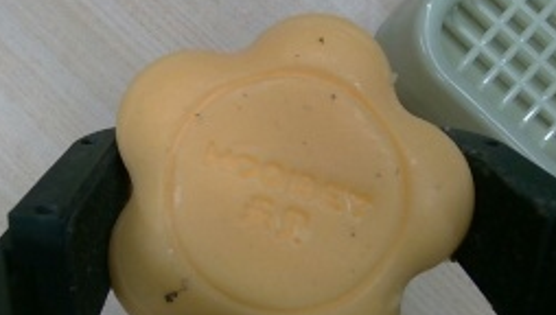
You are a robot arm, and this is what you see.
Query: What's the distance to the orange flower-shaped soap bar at <285, 200> from the camera position (m)?
Result: 0.073 m
Query: distance from camera to the spot at pixel <44, 14> (m)?
Result: 0.152 m
Query: Give the depth of the spot at pixel <344, 278> relative to the camera. Use m.
Result: 0.073 m
Query: How far does the spot at pixel <436, 82> lie from the point of view of this shot (m)?
Result: 0.136 m
Query: I want to know how far the spot at pixel <167, 226> is from the camera. Use m.
Result: 0.073 m
